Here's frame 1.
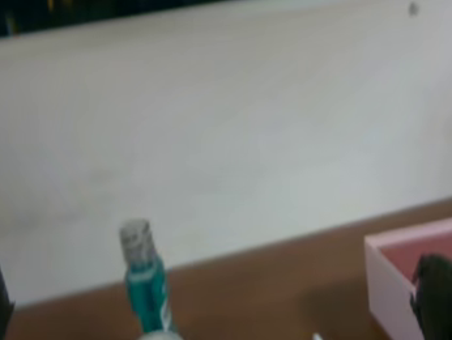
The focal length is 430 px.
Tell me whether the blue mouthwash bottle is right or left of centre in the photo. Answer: left
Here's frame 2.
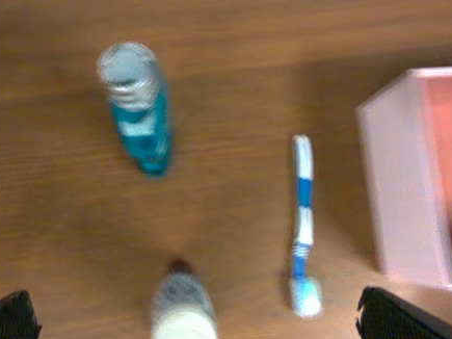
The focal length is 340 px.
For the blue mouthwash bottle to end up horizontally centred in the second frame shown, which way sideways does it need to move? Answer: right
